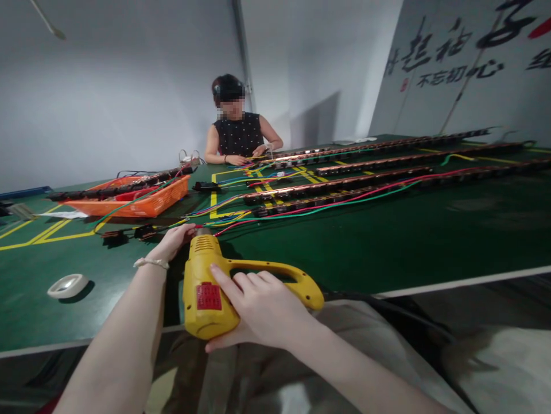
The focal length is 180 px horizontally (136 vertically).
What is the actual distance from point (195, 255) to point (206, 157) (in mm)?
1105

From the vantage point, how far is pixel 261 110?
2.317m

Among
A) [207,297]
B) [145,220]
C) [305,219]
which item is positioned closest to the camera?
[207,297]

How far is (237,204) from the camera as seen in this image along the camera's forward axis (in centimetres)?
58.4

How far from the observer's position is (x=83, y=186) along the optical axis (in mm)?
1068

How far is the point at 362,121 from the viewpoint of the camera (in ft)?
10.243

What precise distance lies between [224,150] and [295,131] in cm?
182.1

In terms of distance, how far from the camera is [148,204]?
50.1cm

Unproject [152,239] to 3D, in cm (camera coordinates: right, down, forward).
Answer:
(-32.0, 11.4, 43.1)

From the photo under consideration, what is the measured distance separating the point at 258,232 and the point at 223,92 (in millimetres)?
1092

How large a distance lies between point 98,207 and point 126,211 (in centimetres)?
12.2

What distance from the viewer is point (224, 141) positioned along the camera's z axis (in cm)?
123.0

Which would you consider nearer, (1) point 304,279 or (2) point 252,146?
(1) point 304,279

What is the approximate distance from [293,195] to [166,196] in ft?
1.404

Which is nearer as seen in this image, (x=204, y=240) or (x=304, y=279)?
(x=304, y=279)

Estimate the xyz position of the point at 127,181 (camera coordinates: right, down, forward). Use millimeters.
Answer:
(-672, -158, 731)

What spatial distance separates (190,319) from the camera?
0.193 meters

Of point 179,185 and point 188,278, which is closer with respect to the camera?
point 188,278

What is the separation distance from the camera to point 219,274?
0.243 metres

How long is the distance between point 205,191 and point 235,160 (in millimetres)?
422

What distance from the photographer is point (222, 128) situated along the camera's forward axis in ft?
3.939

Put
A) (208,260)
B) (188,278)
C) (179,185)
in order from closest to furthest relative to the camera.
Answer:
(188,278)
(208,260)
(179,185)

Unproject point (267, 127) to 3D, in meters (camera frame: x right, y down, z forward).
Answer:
(-0.061, -0.723, 1.274)
